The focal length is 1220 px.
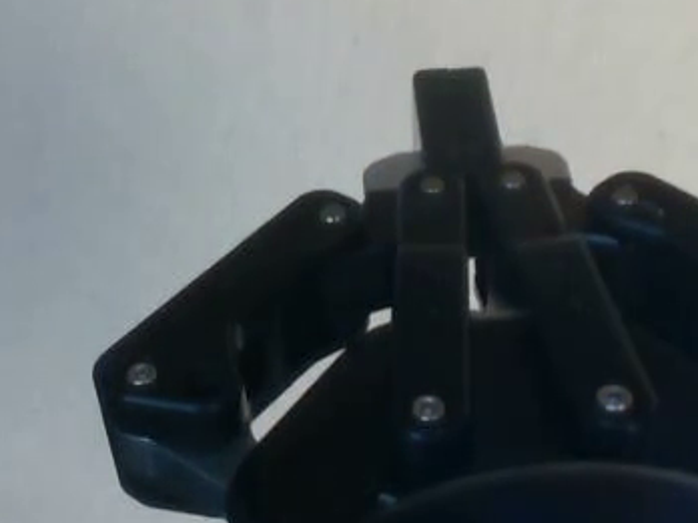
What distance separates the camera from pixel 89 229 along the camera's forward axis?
532 mm

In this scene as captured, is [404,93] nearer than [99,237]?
Yes

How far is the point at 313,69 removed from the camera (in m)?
0.480

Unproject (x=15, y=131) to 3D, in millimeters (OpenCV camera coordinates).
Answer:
(-139, -54, 503)

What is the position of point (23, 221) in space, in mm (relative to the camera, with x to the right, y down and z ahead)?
(-144, -18, 531)

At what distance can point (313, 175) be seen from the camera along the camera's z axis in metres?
0.510

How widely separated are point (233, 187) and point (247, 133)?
28mm

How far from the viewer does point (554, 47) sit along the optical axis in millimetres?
471

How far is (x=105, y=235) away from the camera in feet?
1.752

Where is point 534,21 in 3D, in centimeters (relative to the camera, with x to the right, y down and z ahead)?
(6.9, -8.9, 46.5)

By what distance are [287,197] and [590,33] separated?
0.138 m

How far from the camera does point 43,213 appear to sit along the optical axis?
1.731 ft

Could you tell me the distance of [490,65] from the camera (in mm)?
476

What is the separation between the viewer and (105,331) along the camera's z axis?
568mm

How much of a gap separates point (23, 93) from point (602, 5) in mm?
229

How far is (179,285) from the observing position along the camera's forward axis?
550 mm

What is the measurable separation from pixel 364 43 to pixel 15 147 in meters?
0.154

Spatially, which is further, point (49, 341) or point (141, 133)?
point (49, 341)

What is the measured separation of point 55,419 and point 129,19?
0.229 m
